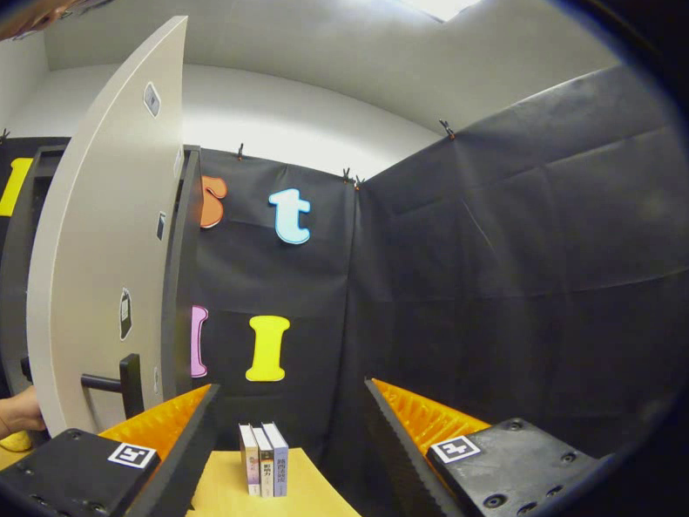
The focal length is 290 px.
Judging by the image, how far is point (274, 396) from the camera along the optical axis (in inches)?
41.32

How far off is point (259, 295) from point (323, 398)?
0.662 m

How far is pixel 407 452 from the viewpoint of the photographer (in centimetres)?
7.7

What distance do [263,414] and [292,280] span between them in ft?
2.289

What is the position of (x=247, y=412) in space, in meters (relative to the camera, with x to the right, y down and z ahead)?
(-0.372, 0.743, 0.959)

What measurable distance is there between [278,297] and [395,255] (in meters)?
0.535

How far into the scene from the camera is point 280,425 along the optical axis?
1.037 m

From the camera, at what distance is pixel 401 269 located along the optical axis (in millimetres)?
1129

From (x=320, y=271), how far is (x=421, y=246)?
1.603ft

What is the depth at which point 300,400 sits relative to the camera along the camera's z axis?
1120 mm

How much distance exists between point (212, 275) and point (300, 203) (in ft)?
1.877

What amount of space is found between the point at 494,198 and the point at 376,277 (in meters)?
0.645

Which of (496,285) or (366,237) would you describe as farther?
(366,237)

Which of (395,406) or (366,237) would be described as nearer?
(395,406)

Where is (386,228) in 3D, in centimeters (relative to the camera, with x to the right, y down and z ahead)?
(19.2, -15.0, 124.8)

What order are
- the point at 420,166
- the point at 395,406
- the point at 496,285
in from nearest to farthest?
the point at 395,406 < the point at 496,285 < the point at 420,166

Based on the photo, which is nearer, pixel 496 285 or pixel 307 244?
pixel 496 285

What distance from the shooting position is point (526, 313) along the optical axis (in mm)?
661

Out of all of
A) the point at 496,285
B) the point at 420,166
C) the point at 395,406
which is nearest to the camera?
the point at 395,406

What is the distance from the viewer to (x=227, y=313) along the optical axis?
0.996m

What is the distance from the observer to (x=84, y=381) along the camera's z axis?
0.108 meters

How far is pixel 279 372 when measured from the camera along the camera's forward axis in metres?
1.086

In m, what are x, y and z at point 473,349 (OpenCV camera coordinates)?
(0.427, 0.320, 0.791)
